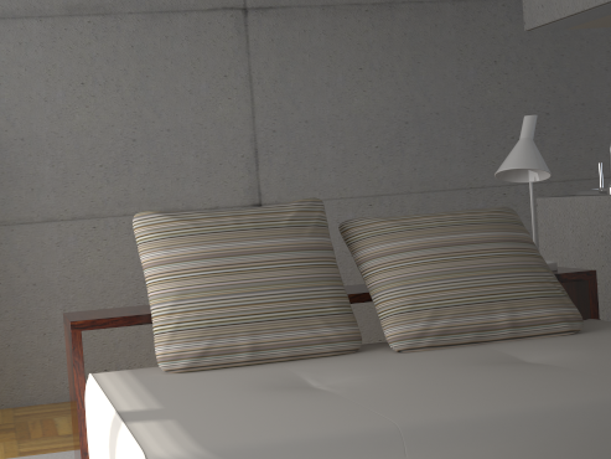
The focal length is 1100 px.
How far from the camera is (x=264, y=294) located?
4.09m

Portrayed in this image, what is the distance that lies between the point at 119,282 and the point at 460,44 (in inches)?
106

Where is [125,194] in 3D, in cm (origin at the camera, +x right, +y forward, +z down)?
(-109, 660, -21)

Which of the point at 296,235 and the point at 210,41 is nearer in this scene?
the point at 296,235

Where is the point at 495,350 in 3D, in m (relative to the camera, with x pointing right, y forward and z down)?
(0.69, 4.05, 0.44)

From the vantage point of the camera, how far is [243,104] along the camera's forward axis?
6804mm

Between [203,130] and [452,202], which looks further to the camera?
[452,202]

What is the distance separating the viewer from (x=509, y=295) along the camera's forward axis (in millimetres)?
4246

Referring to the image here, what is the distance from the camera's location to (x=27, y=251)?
644 centimetres

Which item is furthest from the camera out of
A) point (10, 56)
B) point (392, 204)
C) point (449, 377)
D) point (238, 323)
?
point (392, 204)

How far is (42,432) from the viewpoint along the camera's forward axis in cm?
565

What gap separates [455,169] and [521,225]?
8.53 feet

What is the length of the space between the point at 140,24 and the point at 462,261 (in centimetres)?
313

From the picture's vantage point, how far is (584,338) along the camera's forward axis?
4.19 meters

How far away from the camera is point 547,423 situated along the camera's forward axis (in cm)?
298

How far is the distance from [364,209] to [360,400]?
3848 mm

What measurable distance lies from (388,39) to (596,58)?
1.48 metres

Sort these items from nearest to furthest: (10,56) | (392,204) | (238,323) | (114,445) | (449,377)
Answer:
(114,445) < (449,377) < (238,323) < (10,56) < (392,204)

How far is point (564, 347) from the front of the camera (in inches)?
157

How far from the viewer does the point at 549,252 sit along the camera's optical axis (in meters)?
6.29

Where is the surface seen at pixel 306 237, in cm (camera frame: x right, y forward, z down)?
(0, 431, 3)

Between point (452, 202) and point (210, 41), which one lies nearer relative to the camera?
point (210, 41)

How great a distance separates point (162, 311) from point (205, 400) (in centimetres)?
71
